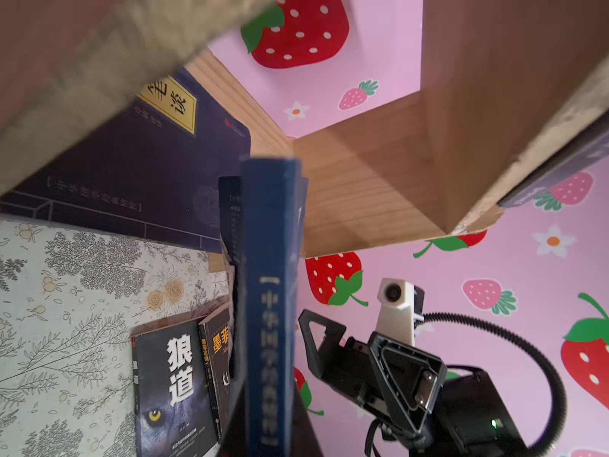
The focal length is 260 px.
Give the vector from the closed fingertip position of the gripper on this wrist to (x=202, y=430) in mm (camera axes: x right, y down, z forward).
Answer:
(-159, 262, 306)

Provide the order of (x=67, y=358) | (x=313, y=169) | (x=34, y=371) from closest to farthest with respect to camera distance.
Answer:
(x=34, y=371), (x=67, y=358), (x=313, y=169)

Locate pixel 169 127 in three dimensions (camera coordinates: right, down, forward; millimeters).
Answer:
(-100, -70, 179)

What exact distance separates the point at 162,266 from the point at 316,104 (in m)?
0.467

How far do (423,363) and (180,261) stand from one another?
38.5cm

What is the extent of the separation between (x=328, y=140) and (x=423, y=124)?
0.446 feet

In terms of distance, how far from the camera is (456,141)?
23.6 cm

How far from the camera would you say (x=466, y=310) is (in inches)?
24.52

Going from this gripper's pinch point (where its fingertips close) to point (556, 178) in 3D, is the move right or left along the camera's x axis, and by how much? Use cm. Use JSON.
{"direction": "right", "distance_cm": 12.7}

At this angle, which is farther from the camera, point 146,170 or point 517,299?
point 517,299

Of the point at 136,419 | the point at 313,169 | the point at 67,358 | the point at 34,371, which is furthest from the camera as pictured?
the point at 313,169

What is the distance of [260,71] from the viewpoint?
1.596 ft

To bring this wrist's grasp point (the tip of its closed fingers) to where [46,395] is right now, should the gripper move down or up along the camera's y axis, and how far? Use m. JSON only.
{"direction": "down", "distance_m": 0.114}

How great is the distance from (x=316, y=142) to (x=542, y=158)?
0.348 meters

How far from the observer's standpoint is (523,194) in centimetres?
16.5

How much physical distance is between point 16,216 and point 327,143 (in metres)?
0.402

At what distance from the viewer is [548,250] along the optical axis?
593 millimetres

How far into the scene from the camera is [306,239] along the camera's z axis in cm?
42.1

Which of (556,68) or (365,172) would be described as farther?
(365,172)

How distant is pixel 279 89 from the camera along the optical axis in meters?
0.537

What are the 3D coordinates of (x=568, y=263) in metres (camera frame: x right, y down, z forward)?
(0.513, 0.066, 0.578)

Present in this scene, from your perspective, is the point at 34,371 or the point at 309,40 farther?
the point at 309,40

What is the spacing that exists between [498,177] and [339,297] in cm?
61.0

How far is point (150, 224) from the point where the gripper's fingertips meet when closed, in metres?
0.114

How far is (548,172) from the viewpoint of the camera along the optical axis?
0.437 ft

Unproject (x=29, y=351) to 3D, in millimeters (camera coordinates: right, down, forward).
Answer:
(-289, 121, 229)

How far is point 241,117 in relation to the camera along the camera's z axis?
0.301 metres
